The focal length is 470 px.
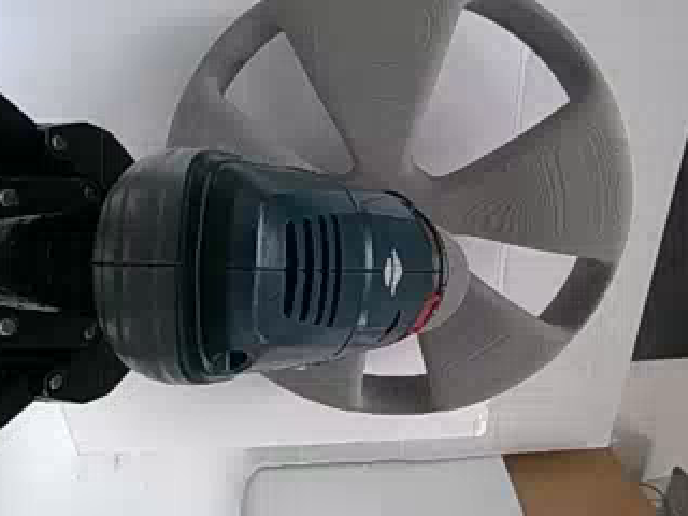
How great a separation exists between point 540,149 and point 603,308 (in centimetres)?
96.7

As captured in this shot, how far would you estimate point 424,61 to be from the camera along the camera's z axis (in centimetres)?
24.0

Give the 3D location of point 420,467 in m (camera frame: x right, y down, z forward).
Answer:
(0.201, 0.550, 1.205)

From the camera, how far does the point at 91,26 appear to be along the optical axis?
1.026 feet

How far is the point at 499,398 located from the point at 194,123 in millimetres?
1099

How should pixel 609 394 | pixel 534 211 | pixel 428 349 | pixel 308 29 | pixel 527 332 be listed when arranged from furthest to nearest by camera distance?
pixel 609 394, pixel 428 349, pixel 527 332, pixel 534 211, pixel 308 29

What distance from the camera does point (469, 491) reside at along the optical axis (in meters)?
1.15

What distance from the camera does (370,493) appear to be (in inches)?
45.24

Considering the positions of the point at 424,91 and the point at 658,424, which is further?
the point at 658,424

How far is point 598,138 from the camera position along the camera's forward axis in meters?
0.25

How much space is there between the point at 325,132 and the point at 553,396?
3.596 ft

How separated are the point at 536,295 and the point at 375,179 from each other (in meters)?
0.89

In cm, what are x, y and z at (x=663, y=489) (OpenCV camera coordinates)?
(96.2, 69.6, 135.8)

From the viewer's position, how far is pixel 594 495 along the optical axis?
1144 millimetres

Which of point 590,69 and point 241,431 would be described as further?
point 241,431

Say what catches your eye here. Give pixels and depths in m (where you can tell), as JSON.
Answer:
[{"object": "spoked wheel", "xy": [545, 194], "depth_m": 0.266}, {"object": "drill", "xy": [312, 269]}]

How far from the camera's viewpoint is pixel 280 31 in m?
0.27

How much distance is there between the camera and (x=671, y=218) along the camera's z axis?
104.4 cm
